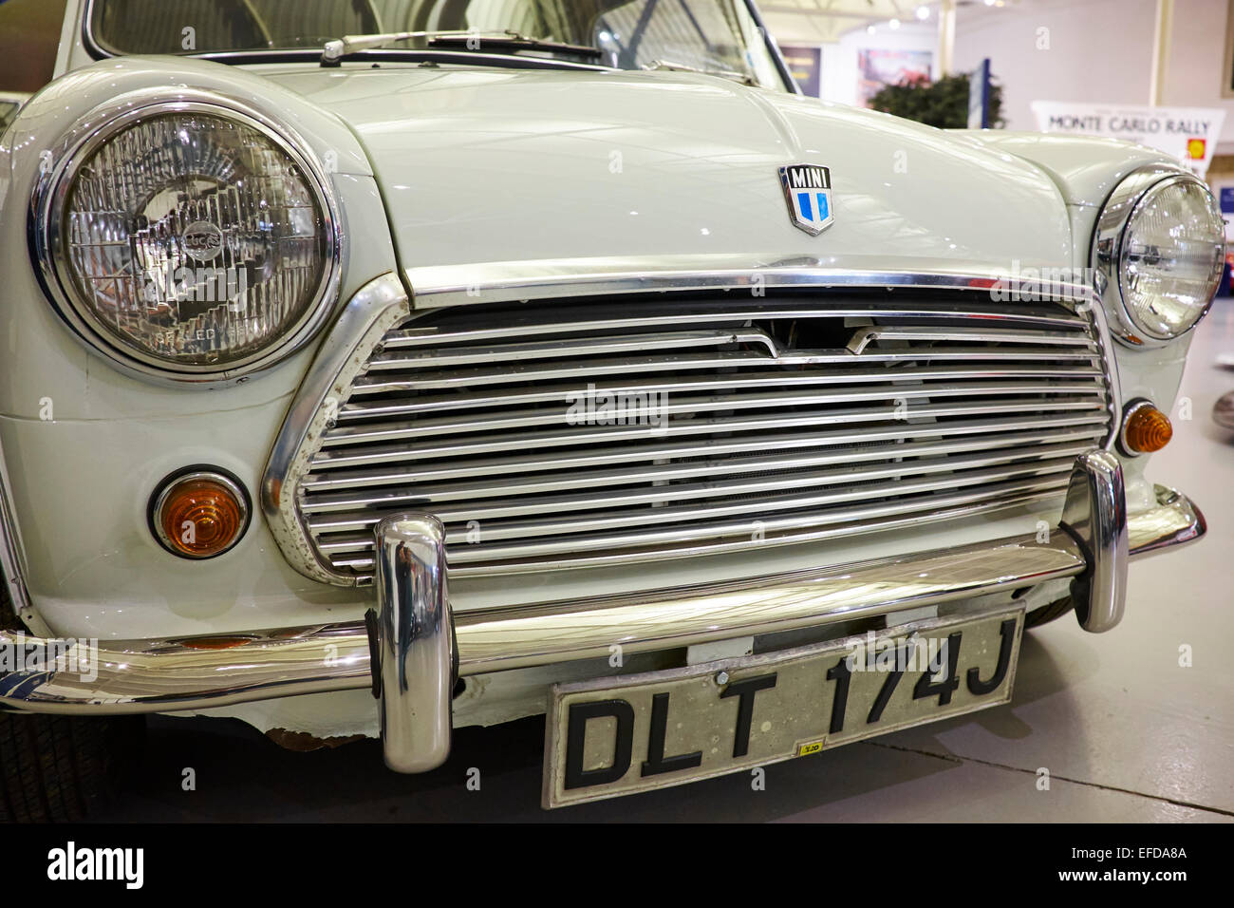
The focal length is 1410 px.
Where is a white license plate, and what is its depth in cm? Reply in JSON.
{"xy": [773, 706], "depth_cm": 110.4}
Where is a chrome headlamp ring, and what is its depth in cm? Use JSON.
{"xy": [57, 251], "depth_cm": 92.8}
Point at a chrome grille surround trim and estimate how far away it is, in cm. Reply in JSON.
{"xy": [564, 286], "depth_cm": 100.9}
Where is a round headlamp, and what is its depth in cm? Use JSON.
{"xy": [188, 238], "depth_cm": 95.2}
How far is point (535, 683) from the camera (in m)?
1.082
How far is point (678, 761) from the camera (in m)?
1.083
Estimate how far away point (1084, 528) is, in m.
1.197
